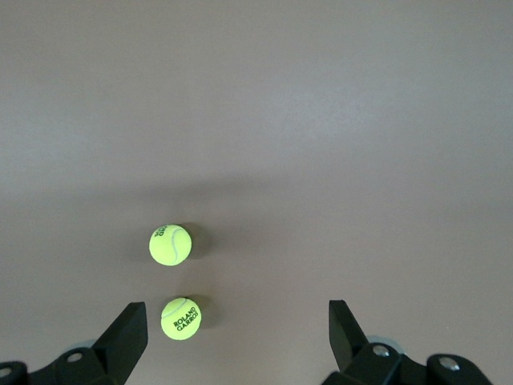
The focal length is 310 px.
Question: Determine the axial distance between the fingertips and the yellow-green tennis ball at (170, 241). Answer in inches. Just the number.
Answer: 12.6

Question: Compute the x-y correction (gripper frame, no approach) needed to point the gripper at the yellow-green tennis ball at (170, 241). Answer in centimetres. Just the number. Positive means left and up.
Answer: 12.5, -5.2

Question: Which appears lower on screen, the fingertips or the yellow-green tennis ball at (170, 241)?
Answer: the fingertips

